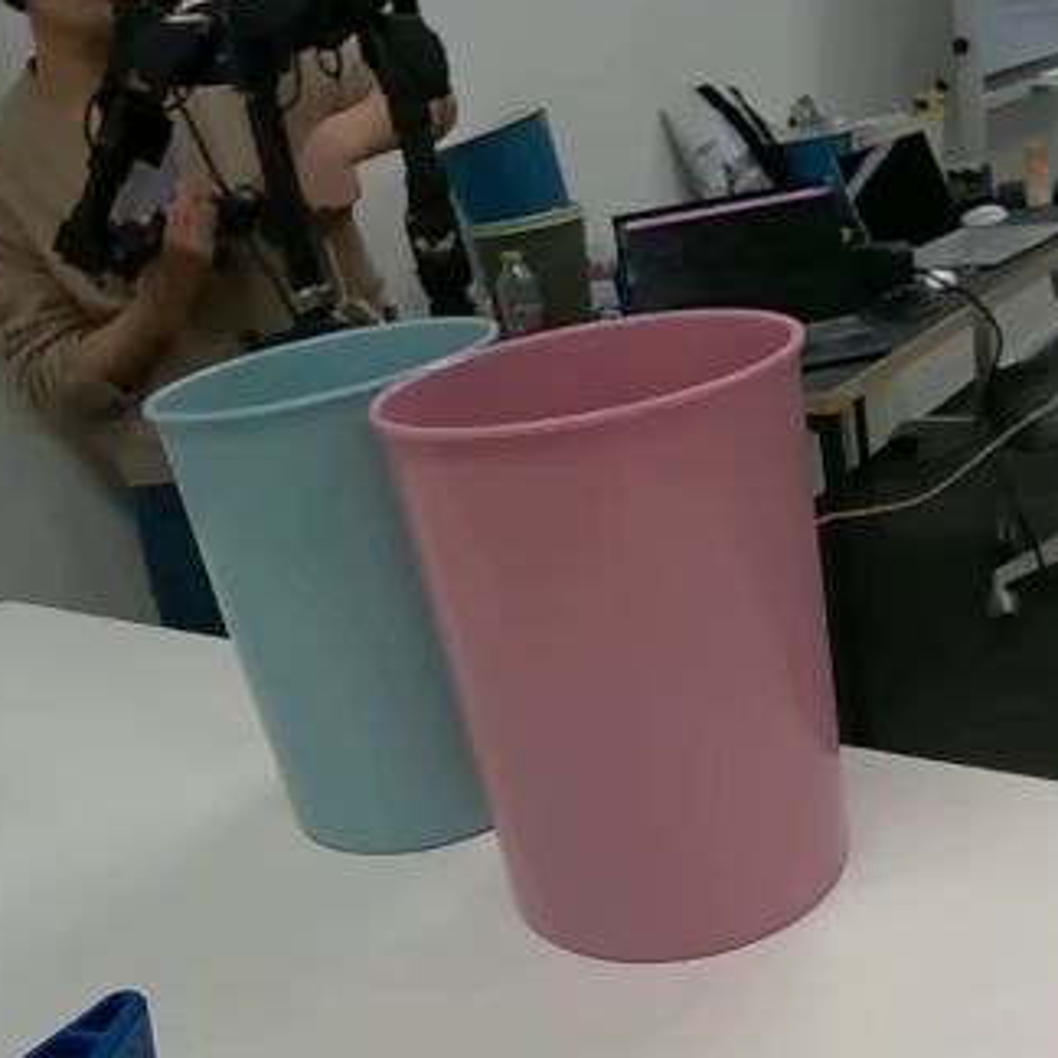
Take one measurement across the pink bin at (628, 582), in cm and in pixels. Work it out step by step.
True size: about 26.3 cm
Edge pixels: (581, 328), (660, 957)
Apparent size = sqrt((660 - 581)^2 + (957 - 328)^2) = 634 px
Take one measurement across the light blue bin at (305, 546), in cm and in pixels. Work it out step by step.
True size: about 24.4 cm
Edge pixels: (321, 337), (321, 840)
Apparent size = 840 - 337 = 503 px
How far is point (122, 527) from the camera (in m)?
1.720
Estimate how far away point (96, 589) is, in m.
1.708
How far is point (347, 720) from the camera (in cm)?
57.4
